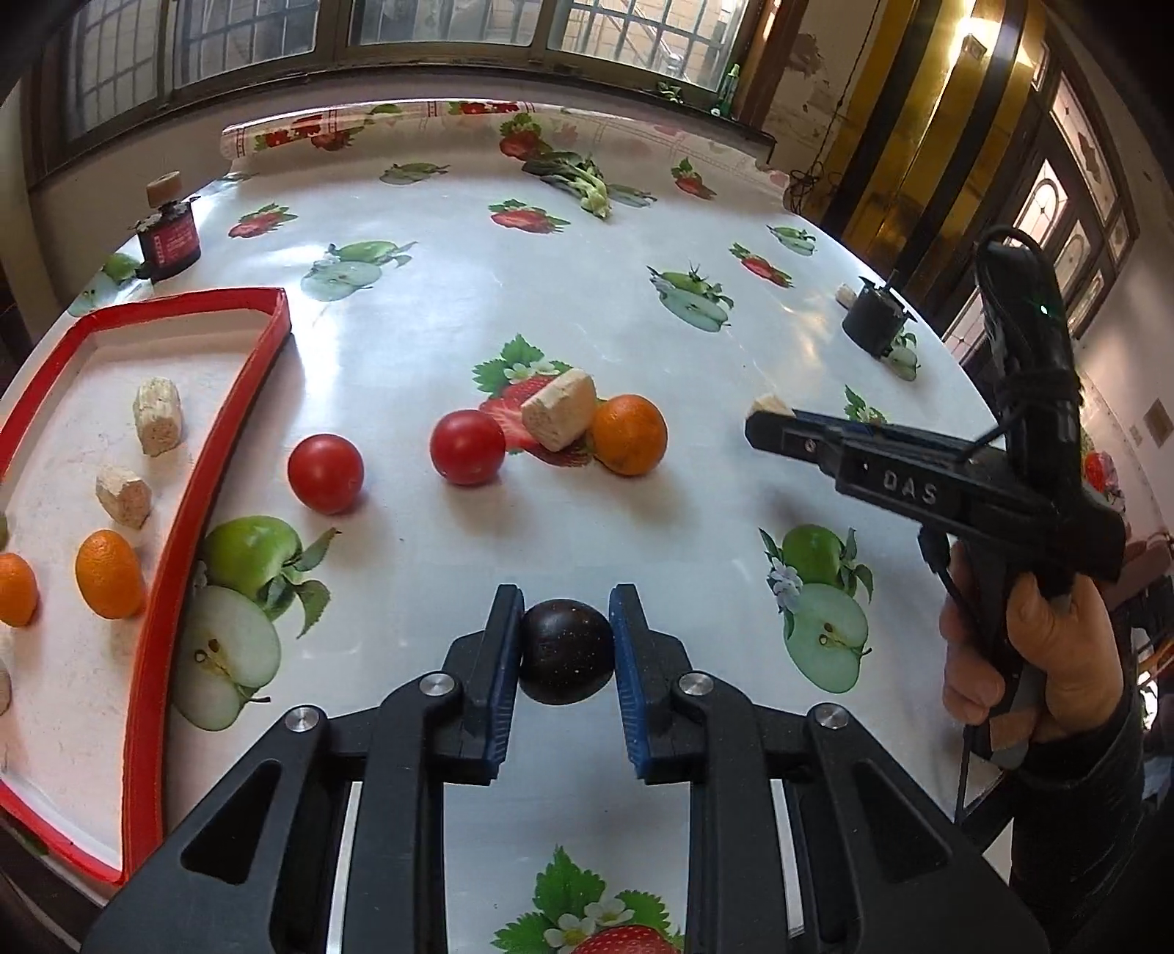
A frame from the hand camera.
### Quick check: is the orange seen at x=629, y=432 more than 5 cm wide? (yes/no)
No.

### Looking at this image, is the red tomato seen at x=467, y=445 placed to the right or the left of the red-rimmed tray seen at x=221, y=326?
right

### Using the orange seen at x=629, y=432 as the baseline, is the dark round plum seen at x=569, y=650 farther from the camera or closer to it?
closer

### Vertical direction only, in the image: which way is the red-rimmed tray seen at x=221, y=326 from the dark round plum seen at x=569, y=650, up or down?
up

